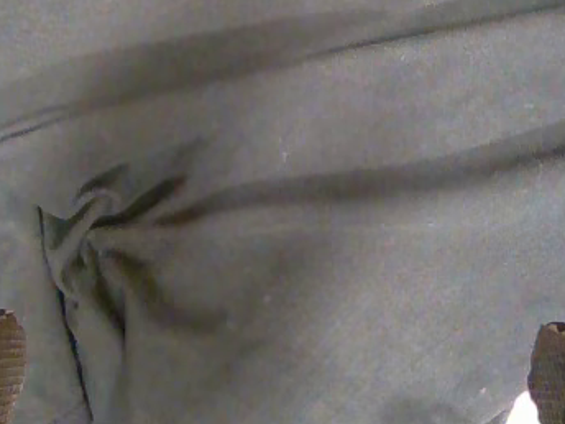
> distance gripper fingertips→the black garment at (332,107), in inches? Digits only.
6.8
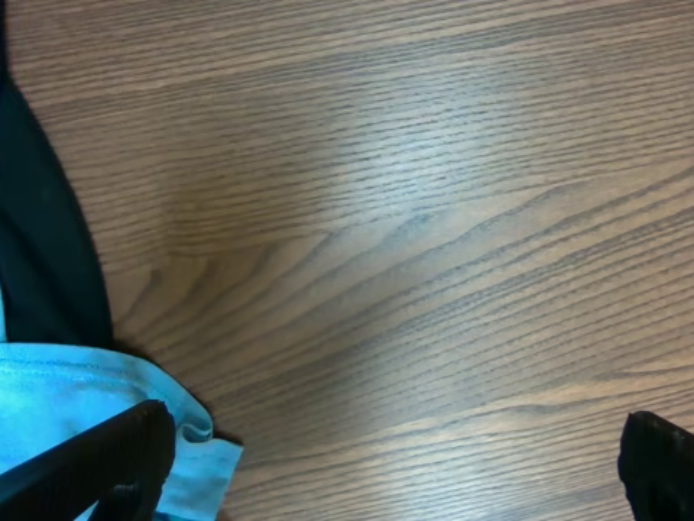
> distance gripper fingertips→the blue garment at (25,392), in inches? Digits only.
8.6
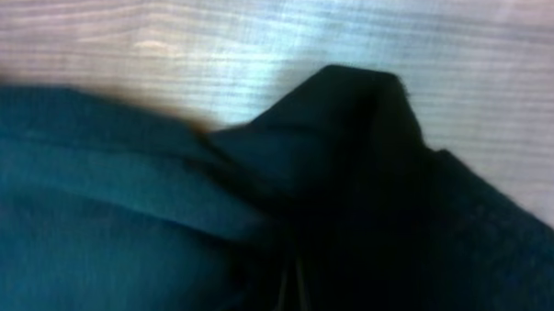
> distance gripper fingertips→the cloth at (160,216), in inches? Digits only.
2.2
